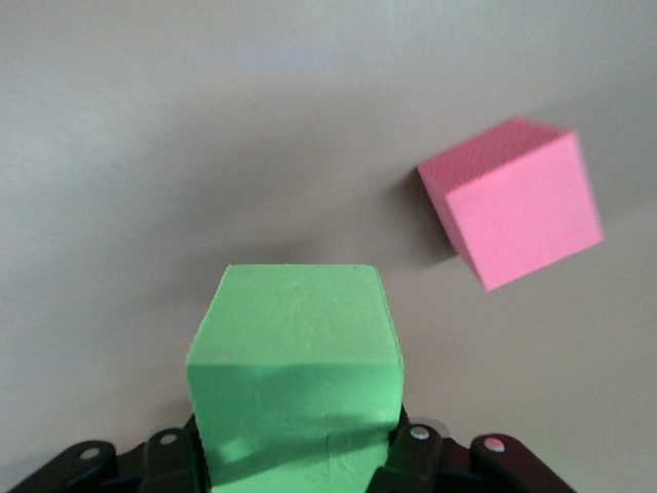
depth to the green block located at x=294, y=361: 10.2 centimetres.
